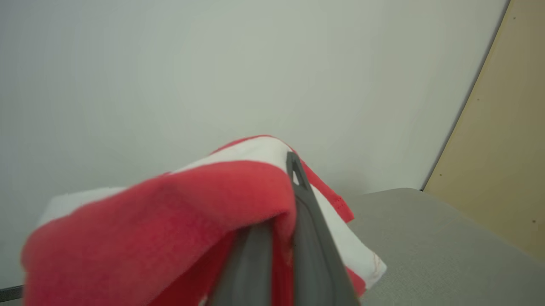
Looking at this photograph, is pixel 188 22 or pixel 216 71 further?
pixel 216 71

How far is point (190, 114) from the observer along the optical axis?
510mm

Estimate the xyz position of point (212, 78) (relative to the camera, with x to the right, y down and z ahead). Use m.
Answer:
(-0.137, -0.167, 0.484)

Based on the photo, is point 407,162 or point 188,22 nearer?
point 188,22

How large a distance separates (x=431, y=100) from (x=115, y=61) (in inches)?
37.47

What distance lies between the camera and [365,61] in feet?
1.933

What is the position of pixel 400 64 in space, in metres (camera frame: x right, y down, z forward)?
(0.395, -0.266, 0.639)

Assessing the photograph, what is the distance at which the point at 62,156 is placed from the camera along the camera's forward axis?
0.449 m

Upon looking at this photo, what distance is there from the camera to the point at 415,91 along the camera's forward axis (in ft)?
2.391

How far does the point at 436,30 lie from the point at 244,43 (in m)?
0.594

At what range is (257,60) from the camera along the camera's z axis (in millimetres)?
498

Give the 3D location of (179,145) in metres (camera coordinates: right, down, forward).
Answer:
(-0.242, -0.013, 0.544)

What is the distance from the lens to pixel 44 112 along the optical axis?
0.396 m

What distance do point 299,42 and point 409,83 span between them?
0.445 m

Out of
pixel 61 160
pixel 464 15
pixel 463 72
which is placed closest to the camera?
pixel 61 160

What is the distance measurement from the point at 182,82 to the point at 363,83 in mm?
506

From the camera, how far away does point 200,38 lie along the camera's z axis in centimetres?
43.4

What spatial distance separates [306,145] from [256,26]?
1.217ft

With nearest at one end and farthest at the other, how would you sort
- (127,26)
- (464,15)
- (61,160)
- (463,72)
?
1. (127,26)
2. (61,160)
3. (464,15)
4. (463,72)

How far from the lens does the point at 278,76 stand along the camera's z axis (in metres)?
0.536

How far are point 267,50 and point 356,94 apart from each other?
1.041 ft

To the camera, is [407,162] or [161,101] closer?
[161,101]

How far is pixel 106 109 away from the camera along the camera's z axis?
17.23 inches
